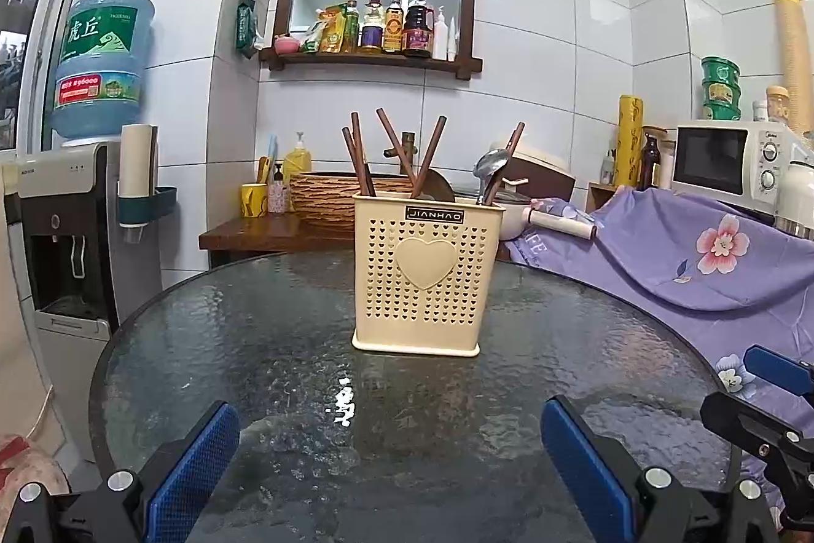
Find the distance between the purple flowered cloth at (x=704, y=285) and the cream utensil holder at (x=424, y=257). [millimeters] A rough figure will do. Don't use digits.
Seven hundred sixty-four millimetres.
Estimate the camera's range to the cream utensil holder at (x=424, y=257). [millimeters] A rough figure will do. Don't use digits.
Three hundred fifty millimetres.
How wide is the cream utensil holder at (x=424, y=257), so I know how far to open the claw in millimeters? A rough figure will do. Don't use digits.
One hundred thirty-one millimetres.
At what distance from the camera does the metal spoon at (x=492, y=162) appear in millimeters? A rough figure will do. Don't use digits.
Three hundred eighty-five millimetres.
